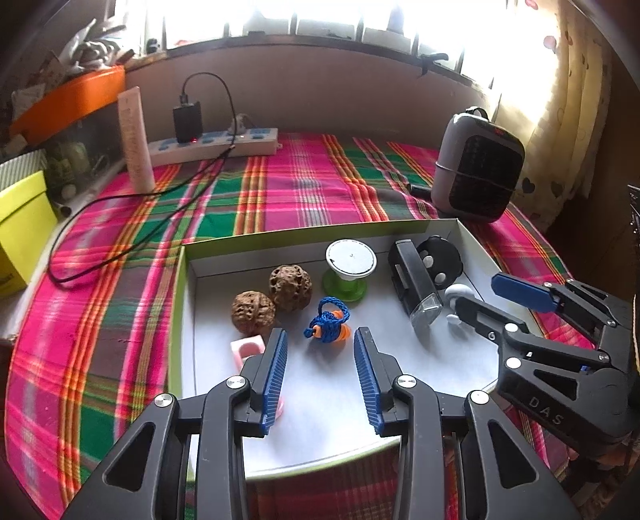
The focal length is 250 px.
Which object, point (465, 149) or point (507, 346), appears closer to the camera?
point (507, 346)

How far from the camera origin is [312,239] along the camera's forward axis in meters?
0.18

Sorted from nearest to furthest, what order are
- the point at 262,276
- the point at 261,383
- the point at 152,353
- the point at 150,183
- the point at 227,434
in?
1. the point at 227,434
2. the point at 261,383
3. the point at 152,353
4. the point at 262,276
5. the point at 150,183

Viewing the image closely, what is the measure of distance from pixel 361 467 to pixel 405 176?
36.8 centimetres

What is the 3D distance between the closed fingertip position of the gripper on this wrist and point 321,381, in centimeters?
3.1

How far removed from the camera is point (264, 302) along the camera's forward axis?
0.14m

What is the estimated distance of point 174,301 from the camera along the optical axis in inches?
4.77

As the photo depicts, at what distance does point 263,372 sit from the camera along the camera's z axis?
8.4cm

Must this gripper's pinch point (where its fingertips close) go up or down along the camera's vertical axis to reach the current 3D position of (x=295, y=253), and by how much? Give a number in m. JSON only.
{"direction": "up", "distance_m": 0.048}

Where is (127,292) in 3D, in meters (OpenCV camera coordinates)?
(-0.161, 0.017, 0.160)

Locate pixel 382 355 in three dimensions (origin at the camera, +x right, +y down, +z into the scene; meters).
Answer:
(0.026, 0.035, 0.096)

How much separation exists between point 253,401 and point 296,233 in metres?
0.12

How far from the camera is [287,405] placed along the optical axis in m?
0.12

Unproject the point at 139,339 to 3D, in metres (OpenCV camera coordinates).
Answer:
(-0.128, 0.048, 0.137)

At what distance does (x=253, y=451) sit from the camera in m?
0.10

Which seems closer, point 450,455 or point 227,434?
point 227,434

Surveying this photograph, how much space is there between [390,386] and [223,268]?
144 mm

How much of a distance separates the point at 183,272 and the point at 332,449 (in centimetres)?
14.0

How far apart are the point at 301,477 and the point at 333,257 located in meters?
0.14

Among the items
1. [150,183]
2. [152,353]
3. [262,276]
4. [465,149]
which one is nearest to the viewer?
[152,353]

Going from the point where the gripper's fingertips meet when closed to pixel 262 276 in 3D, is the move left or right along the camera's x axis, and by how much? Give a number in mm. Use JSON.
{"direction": "left", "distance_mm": 43}

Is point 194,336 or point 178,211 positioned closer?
point 194,336

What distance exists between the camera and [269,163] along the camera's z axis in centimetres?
32.2

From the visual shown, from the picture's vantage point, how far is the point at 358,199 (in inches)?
10.78

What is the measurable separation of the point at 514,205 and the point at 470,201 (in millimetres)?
237

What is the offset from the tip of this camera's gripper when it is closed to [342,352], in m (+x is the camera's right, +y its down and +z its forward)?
(0.015, 0.016, 0.019)

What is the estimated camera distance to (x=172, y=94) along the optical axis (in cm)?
34.4
